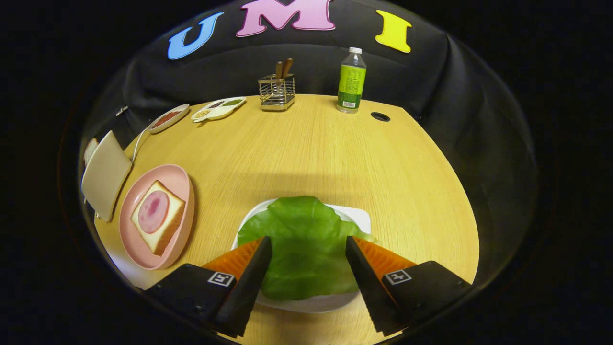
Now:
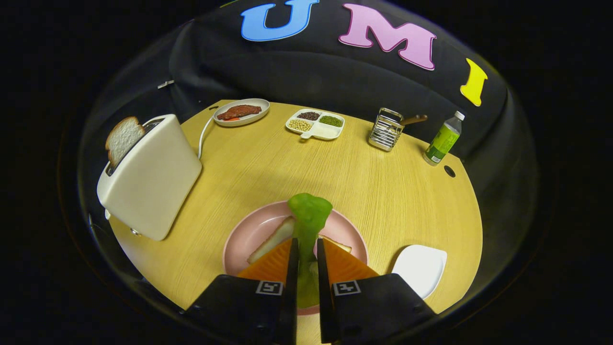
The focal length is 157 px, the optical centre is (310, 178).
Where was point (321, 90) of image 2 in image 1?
[232, 81]
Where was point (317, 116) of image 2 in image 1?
[222, 102]
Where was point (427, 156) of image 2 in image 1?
[340, 106]
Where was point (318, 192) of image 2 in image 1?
[188, 161]
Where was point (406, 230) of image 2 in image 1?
[275, 183]
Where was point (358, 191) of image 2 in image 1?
[224, 152]
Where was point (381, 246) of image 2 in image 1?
[230, 204]
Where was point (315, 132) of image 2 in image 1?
[212, 114]
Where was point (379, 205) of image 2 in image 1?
[242, 159]
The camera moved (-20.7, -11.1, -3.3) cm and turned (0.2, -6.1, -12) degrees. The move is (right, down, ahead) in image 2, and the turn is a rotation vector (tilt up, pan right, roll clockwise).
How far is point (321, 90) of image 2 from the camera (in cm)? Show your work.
In image 1: (232, 81)
Lens distortion: too large to triangulate
Depth by eye ≈ 51.5 cm
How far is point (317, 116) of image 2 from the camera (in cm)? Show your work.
In image 1: (222, 102)
Lens distortion: too large to triangulate
Depth by eye ≈ 47.6 cm
